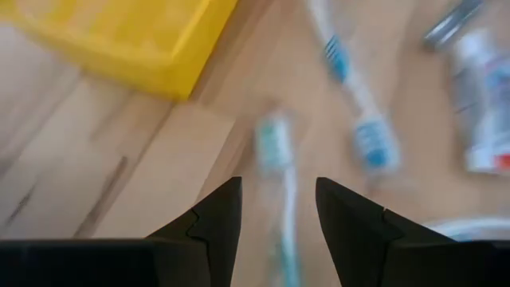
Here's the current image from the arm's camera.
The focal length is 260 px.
Prompt: Suppose the lens faces north horizontally: is the yellow slotted plastic bin @ column 142, row 41 more to the east or west of the image centre?
Response: west

Prompt: If I nudge the toothbrush @ column 374, row 135 horizontally to increase its separation from the gripper, does it move left or right?
Response: right

Prompt: Which side edge, right or left, would the toothbrush @ column 374, row 135 leave the frame through if it took the shortest horizontal path out?
Response: right

